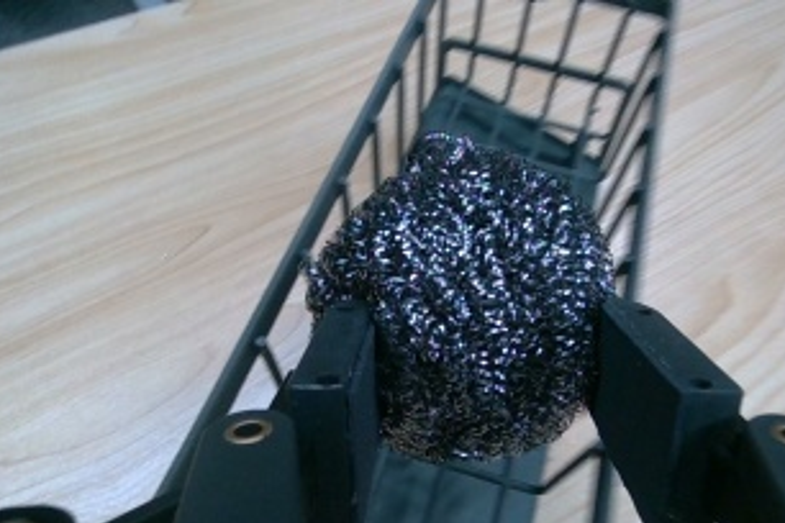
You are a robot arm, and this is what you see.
Estimate the distance between the camera and the scourer at (468,249). -> About 95 mm.
How much jaw opening does the scourer at (468,249) require? -> About 52 mm.
